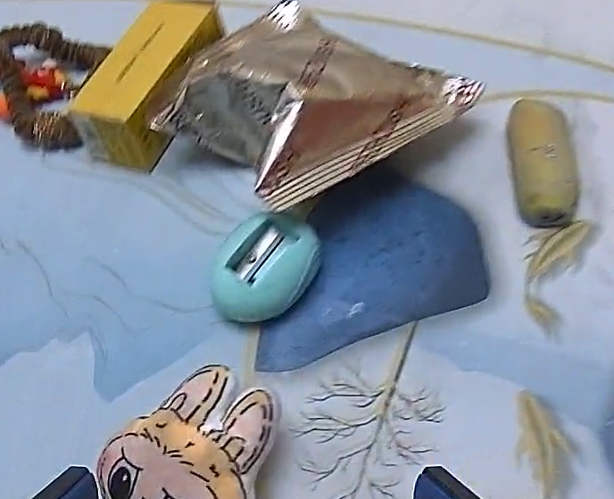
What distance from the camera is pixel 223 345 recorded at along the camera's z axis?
21.9 cm

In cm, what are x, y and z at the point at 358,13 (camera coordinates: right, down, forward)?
(2.5, -11.2, 30.4)

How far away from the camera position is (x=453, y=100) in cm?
24.0

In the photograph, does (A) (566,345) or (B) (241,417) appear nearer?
(B) (241,417)

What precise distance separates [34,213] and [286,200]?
0.379ft

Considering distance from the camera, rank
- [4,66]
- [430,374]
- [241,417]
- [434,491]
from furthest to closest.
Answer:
1. [4,66]
2. [430,374]
3. [241,417]
4. [434,491]

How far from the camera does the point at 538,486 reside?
18.6 centimetres

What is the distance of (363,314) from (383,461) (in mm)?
50

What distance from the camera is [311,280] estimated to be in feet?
0.752

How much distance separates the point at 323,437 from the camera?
0.200 m

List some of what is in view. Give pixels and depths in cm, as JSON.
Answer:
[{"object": "smooth teal egg-shaped pencil sharpener", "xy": [264, 270], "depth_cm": 21.1}, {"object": "olive cylinder", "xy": [543, 162], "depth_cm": 23.0}]

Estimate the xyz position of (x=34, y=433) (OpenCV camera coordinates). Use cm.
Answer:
(-9.2, 6.1, 20.7)

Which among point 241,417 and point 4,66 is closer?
point 241,417

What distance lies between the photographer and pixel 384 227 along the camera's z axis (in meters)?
0.239

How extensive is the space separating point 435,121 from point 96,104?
12.5cm

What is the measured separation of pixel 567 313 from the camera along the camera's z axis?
216 millimetres

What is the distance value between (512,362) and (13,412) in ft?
0.558

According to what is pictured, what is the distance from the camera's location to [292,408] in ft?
0.675
